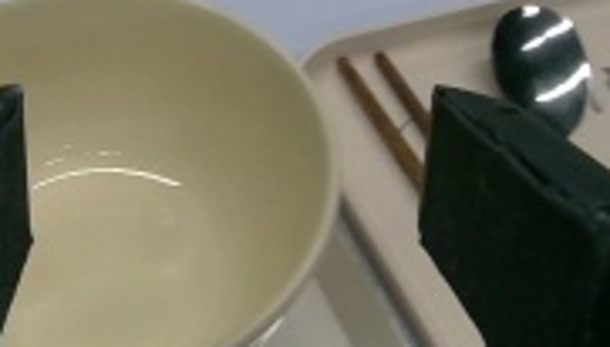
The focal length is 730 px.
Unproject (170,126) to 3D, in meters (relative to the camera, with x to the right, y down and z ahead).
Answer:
(-0.041, -0.014, 0.217)

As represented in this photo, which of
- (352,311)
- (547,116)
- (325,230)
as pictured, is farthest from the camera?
(547,116)

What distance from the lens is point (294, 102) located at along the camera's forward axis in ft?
0.613

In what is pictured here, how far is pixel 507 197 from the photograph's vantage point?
8.9 cm

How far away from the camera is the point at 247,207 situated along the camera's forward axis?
206 millimetres

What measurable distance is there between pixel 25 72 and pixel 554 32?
186 mm

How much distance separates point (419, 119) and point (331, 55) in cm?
3.9

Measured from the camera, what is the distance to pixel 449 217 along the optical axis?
10.0 cm

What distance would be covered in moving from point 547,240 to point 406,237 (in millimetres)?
158

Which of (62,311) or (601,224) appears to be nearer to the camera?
(601,224)

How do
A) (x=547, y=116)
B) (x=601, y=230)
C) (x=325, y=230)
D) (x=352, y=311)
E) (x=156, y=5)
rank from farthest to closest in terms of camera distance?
(x=547, y=116), (x=352, y=311), (x=156, y=5), (x=325, y=230), (x=601, y=230)

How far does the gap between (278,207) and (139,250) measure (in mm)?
56

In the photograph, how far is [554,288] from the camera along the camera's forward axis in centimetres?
8.2

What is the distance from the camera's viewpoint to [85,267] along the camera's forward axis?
0.215 meters

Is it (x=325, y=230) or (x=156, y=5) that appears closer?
(x=325, y=230)

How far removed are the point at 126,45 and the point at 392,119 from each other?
0.335ft

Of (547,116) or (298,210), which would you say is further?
(547,116)

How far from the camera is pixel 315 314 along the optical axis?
8.62 inches

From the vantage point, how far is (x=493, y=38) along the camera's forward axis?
0.920 ft

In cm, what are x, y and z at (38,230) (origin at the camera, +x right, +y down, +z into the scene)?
(-8.3, 1.9, 21.9)

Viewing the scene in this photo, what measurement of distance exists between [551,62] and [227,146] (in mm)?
129

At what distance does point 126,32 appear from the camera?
20.3 cm

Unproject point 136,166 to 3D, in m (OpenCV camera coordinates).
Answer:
(-0.053, -0.002, 0.225)
